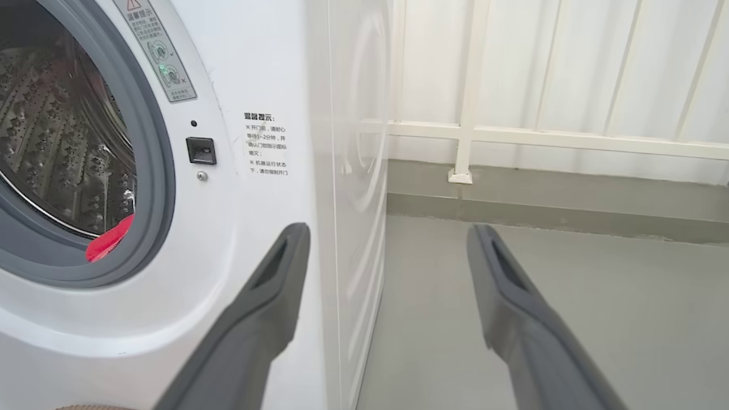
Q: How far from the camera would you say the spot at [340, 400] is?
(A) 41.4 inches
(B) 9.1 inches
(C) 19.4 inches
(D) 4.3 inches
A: C
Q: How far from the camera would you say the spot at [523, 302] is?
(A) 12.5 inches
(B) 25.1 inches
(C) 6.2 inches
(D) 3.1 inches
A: D
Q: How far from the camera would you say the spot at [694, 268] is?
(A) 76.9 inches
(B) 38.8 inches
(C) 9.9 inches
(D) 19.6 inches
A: B
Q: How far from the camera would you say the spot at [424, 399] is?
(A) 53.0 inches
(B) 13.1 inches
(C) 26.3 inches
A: C
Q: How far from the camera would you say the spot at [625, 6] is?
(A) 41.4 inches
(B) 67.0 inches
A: A
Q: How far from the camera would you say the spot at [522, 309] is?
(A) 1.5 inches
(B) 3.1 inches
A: B
